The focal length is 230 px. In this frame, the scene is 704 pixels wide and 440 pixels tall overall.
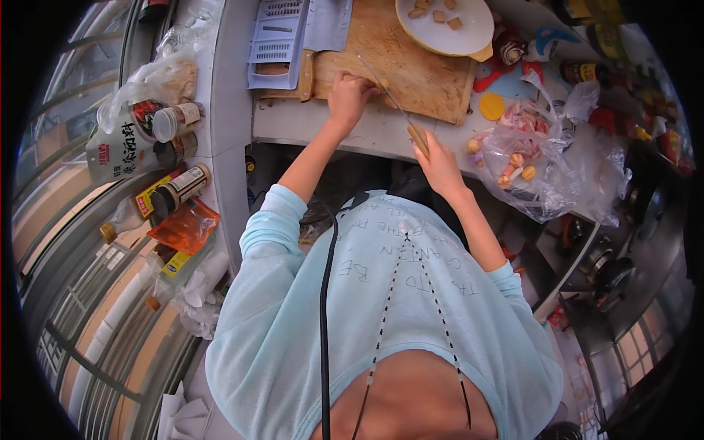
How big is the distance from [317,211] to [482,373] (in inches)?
36.59

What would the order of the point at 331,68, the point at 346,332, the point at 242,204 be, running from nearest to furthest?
the point at 346,332, the point at 331,68, the point at 242,204

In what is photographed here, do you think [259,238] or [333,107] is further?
[333,107]

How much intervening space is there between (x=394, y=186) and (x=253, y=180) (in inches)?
23.17

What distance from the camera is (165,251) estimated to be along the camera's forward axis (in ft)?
1.138

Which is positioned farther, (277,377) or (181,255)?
(181,255)

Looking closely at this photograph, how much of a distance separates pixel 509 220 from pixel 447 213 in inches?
39.90

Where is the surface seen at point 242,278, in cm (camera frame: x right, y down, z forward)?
(-12.3, 5.7, 21.6)

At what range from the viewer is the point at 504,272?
31.3 centimetres

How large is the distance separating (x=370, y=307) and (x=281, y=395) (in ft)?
0.381

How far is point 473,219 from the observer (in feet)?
1.093

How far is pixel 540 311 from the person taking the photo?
2.476 ft

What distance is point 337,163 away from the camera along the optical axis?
980 mm

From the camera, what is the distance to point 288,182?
322mm

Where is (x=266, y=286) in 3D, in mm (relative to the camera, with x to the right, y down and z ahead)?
(-91, 62, 210)

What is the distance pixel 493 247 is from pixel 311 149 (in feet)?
1.117

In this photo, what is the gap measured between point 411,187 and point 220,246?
45.5 cm

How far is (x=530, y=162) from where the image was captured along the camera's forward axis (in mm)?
435

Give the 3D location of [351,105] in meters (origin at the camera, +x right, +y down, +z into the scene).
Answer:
(-0.008, -0.208, 0.348)

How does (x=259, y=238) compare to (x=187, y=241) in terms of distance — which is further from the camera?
(x=187, y=241)

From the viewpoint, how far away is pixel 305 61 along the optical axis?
354 millimetres

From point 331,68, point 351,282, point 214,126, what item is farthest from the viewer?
point 331,68

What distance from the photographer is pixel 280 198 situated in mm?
304
